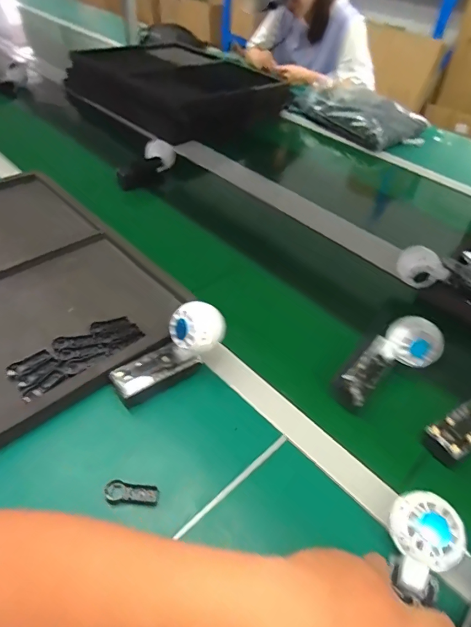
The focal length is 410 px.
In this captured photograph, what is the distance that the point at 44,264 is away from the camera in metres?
0.673

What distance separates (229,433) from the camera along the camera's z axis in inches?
19.12

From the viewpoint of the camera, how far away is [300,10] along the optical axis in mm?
1486

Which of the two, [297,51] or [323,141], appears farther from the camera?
[297,51]

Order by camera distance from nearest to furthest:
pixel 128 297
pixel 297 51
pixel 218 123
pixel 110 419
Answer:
1. pixel 110 419
2. pixel 128 297
3. pixel 218 123
4. pixel 297 51

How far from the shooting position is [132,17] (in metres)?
1.618

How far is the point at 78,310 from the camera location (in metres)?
0.614

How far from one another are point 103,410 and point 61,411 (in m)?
0.050

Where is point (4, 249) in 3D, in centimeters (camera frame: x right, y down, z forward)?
(-37.9, -10.4, 68.0)

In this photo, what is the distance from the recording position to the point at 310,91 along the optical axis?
1307mm

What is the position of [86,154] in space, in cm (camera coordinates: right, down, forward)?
(-43.4, -46.5, 121.1)

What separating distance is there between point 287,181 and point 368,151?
79.9 cm

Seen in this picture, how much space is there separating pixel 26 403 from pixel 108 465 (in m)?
0.126

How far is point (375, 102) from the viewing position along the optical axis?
135.4 cm

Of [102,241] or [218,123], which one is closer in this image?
[102,241]

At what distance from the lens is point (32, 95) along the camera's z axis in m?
1.409

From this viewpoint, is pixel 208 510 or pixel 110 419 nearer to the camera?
pixel 208 510

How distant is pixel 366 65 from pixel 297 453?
161.7 cm

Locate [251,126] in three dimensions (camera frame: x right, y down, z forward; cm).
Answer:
(5.4, -62.1, 137.4)

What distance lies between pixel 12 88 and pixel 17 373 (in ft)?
4.002

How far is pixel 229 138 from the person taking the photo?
1.352m

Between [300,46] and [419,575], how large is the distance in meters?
1.825

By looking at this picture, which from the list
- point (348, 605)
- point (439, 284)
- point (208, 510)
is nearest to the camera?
point (348, 605)
